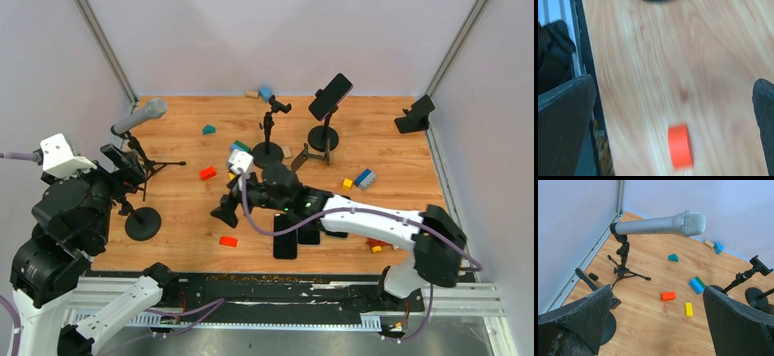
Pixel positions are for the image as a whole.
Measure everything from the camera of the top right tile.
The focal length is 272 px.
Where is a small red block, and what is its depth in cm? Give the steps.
Pixel: (679, 145)
Edge pixels: (676, 124), (682, 170)
Apparent size = sqrt((682 - 676)**2 + (170 - 124)**2) = 46 px
Actual size ~ 5.5 cm
Depth = focal length * actual size / apparent size = 272 * 5.5 / 46 = 32.5 cm
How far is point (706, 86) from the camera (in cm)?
36.9
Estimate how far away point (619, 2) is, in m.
0.457
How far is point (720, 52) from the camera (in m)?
0.387
